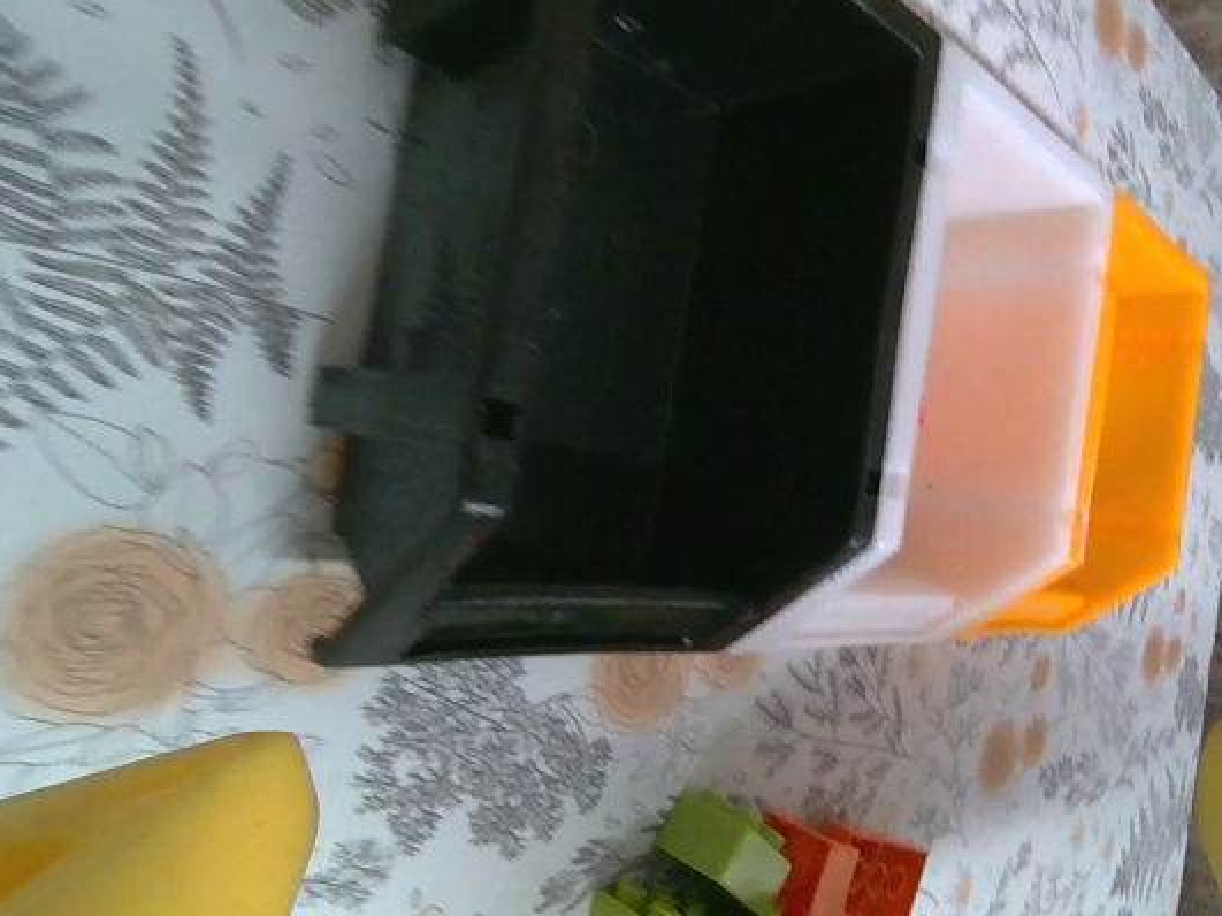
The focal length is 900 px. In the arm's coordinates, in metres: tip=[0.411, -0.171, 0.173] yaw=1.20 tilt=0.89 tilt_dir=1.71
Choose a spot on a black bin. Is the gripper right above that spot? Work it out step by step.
Black bin: pixel (663, 277)
Spot straight below the gripper: (248, 568)
Error right in the image: about 0.120 m
Error up in the image: about 0.073 m
Image right, in the arm's axes = (cos(yaw), sin(yaw)) = (cos(1.20), sin(1.20)) = (0.362, 0.932)
Image up, in the arm's axes = (-sin(yaw), cos(yaw)) = (-0.932, 0.362)
Move = error right * image right + error up * image up = 0.120 * (0.362, 0.932) + 0.073 * (-0.932, 0.362) = (-0.025, 0.138) m
Goal = tip + move = (0.411, -0.171) + (-0.025, 0.138) = (0.386, -0.033) m
Length of the move = sqrt((-0.025)^2 + 0.138^2) = 0.140 m
Lined up (within 0.02 m)? 0.140 >= 0.02, so no
